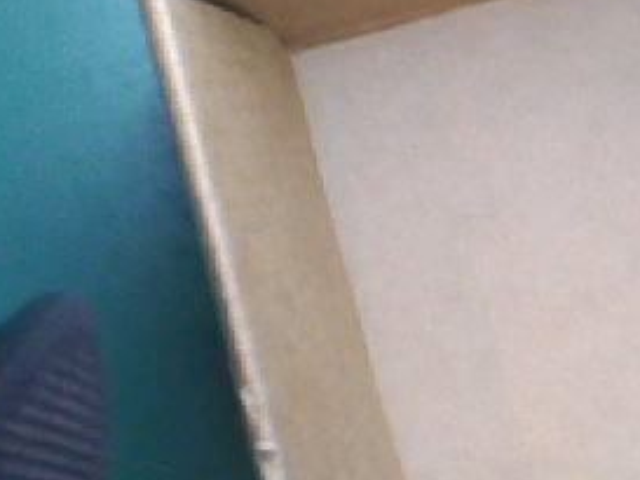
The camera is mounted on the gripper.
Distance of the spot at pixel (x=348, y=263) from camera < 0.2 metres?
no
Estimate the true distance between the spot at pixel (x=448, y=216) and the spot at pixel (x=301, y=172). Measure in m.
approx. 0.044 metres
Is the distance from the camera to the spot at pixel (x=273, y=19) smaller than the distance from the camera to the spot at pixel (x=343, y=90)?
yes
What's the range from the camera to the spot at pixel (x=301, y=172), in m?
approx. 0.260 metres
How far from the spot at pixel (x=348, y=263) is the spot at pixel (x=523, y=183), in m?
approx. 0.047 metres
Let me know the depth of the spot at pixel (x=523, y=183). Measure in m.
approx. 0.284 metres
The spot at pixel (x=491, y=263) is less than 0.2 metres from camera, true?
no
